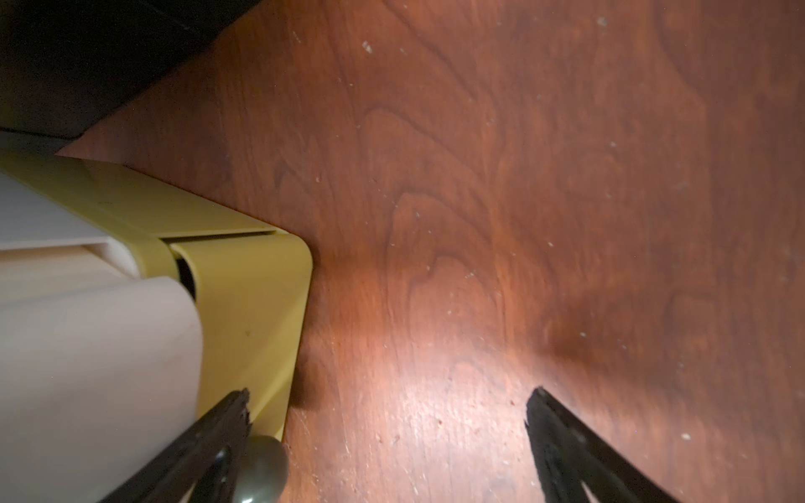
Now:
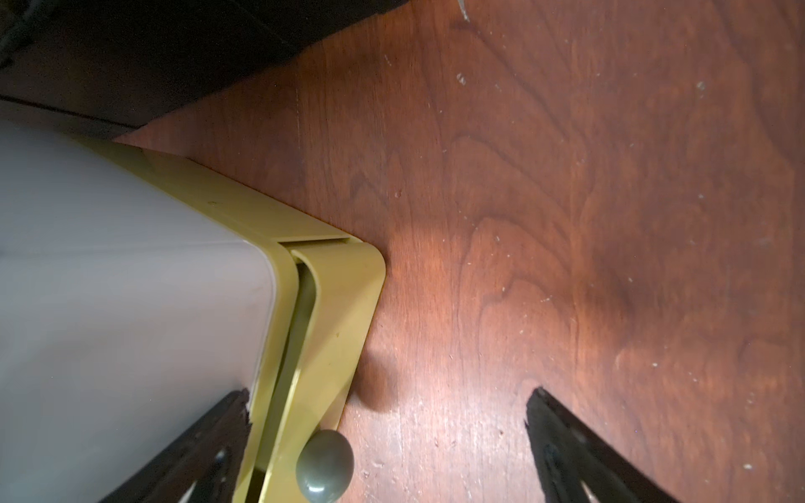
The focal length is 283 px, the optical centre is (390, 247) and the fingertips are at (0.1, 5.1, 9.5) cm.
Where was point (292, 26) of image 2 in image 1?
[195, 10]
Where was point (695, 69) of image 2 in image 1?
[595, 4]
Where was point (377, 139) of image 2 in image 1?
[294, 123]
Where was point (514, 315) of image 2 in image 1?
[440, 295]
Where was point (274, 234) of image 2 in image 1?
[164, 229]
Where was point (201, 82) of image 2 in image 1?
[119, 84]
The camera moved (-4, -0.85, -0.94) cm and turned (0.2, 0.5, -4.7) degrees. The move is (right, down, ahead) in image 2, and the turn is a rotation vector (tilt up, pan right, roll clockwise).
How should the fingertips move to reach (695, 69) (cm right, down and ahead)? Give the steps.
Same point in image 1: (595, 4)
Lens distortion: small
Without the rotation = (595, 4) rotated by (-0.2, -0.5, 4.7) degrees = (610, 25)
Parallax in x = 610 - 695 = -85 px
Pixels from centre = 610 - 390 = 220 px
Depth = (focal length * move right - pixels from centre * move ahead) / parallax = (283 * (-4) - 220 * (-0.94)) / (-85) = (-1132 - (-206.8)) / (-85) = -925.2 / (-85) = 10.9 cm
Right of the camera ~ 11.9 cm
Down from the camera ~ -6.4 cm
From the fingertips = (right, down, depth) - fingertips = (11.9, -6.4, 10.9) - (0.1, 5.1, 9.5) = (11.8, -11.5, 1.4) cm
Between the fingers? no
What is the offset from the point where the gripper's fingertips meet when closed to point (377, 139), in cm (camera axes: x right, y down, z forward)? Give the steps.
Same point in image 1: (294, 123)
Lens distortion: small
Without the rotation = (294, 123) rotated by (-0.2, -0.5, 4.7) degrees = (302, 116)
Parallax in x = 302 - 377 = -75 px
Pixels from centre = 302 - 390 = -88 px
Depth = (focal length * move right - pixels from centre * move ahead) / parallax = (283 * (-4) - (-88) * (-0.94)) / (-75) = (-1132 - 82.72) / (-75) = -1214.72 / (-75) = 16.2 cm
Right of the camera ~ -0.7 cm
Down from the camera ~ -5.7 cm
From the fingertips = (right, down, depth) - fingertips = (-0.7, -5.7, 16.2) - (0.1, 5.1, 9.5) = (-0.8, -10.8, 6.7) cm
Between the fingers? no
